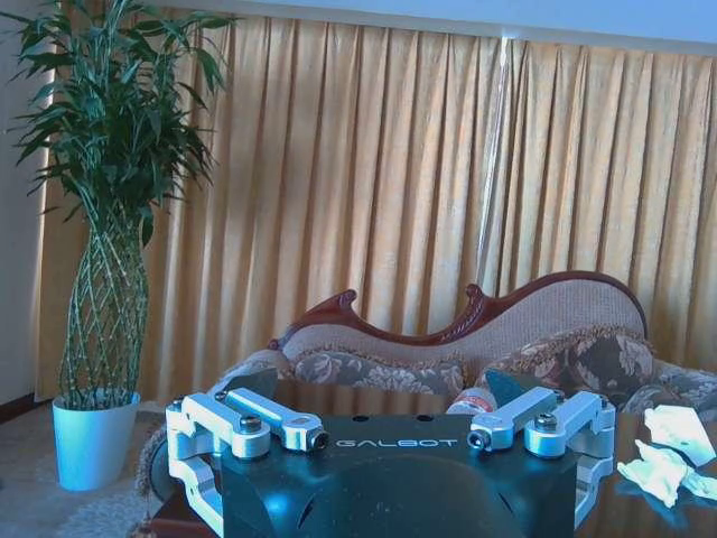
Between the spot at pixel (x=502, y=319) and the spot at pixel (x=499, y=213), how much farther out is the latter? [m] Close to 0.53 metres.
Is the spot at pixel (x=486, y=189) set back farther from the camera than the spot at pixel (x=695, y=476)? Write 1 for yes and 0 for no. 1
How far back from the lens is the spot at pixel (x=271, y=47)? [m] Approximately 2.51 metres.
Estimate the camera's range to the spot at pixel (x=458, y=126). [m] Somewhere near 2.52 metres.
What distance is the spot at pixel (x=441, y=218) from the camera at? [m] Depth: 2.54 metres.
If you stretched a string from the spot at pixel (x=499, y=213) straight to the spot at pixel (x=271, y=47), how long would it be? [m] It comes to 1.61 metres.
